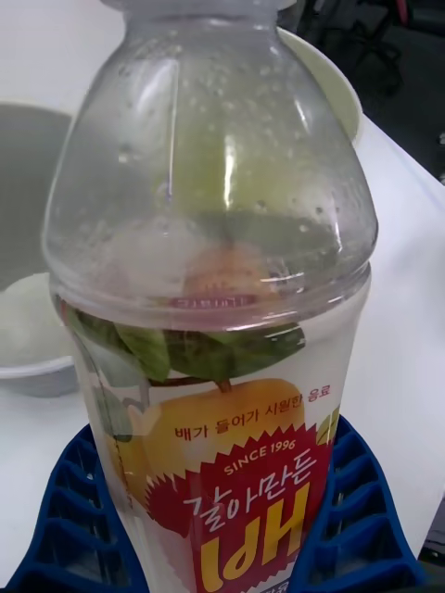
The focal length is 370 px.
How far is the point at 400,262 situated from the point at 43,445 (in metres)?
0.608

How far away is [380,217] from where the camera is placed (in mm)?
674

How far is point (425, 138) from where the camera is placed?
7.398ft

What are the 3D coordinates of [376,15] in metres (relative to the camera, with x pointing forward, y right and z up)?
(2.321, 1.000, 1.821)

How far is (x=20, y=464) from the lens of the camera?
36.5 cm

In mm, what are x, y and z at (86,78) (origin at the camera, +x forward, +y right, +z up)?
(591, -220, 361)

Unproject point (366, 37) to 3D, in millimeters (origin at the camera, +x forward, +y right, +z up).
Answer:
(2381, 960, 1723)

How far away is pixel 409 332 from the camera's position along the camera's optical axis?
1.912 ft

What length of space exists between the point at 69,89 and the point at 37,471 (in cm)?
55.0

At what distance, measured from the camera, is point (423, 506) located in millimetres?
471

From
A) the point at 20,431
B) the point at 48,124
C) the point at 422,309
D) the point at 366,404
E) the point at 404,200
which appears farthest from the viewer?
the point at 404,200

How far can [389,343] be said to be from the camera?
22.17 inches

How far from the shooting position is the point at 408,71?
8.181 ft

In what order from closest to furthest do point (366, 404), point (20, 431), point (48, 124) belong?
point (48, 124) < point (20, 431) < point (366, 404)

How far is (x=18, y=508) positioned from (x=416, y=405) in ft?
1.702

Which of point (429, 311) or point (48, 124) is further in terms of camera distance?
point (429, 311)

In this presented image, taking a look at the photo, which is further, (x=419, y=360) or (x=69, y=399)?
(x=419, y=360)

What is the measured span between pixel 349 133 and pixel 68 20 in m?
0.572

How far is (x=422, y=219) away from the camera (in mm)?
709

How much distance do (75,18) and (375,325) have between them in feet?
2.441

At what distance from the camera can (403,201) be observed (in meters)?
0.713

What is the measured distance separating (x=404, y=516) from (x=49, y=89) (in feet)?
2.591

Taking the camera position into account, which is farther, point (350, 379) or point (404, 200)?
point (404, 200)
